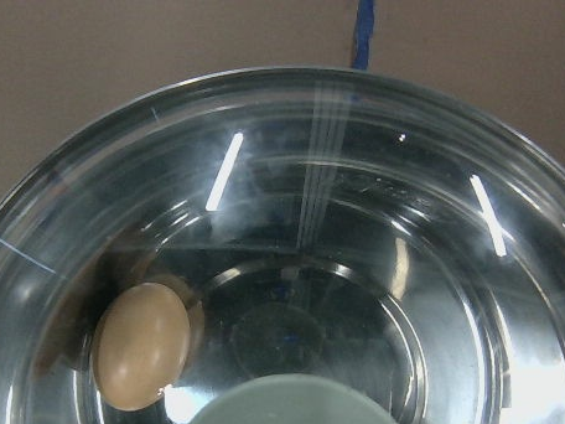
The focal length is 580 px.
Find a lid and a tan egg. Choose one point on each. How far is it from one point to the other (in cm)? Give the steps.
Lid: at (306, 232), depth ≈ 26.5 cm
Tan egg: at (140, 341), depth ≈ 25.4 cm
Offset in the image plane ≈ 8.9 cm
Depth offset = 26.5 − 25.4 = 1.1 cm
Straight-line distance = √(offset in the image plane² + depth offset²) = √(8.9² + 1.1²) = 9.0 cm
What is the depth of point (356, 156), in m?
0.21
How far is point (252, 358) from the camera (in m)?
0.29
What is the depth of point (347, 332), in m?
0.29
